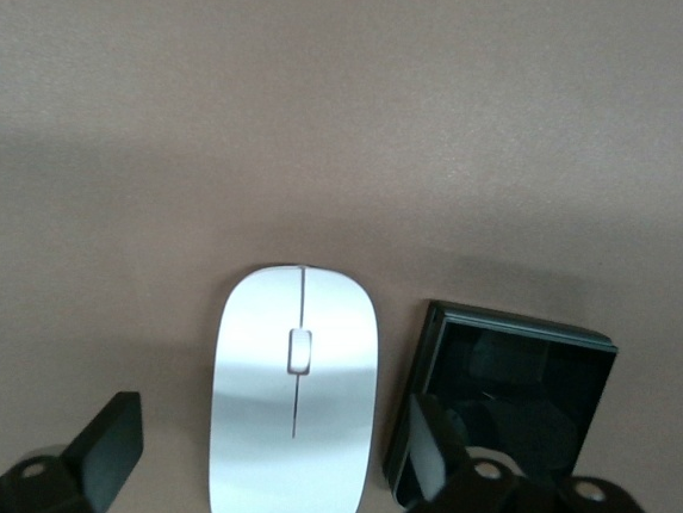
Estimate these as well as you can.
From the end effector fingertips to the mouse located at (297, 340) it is 33 millimeters.
